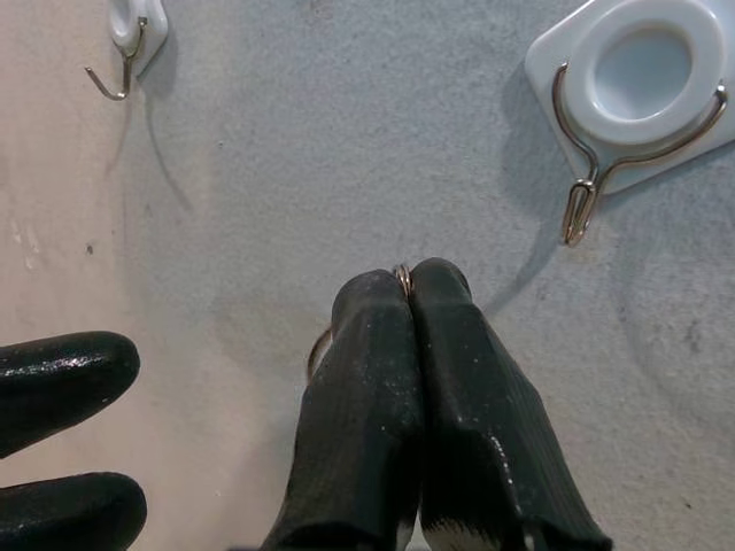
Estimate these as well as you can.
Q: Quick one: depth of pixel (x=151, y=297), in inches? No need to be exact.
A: 11
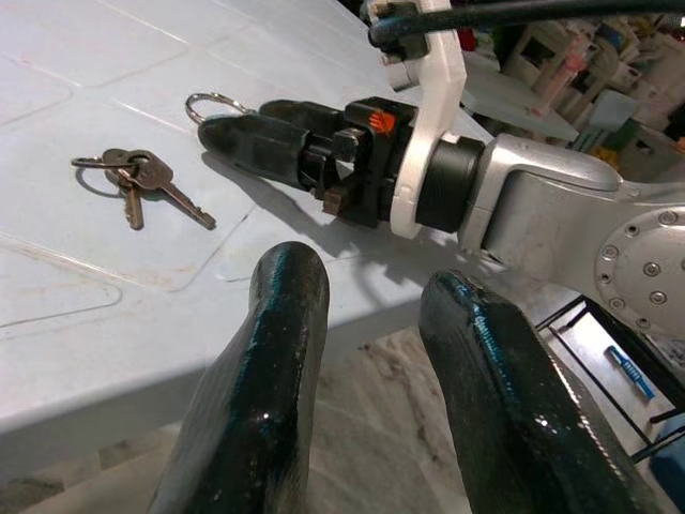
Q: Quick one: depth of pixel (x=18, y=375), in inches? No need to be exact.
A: 5
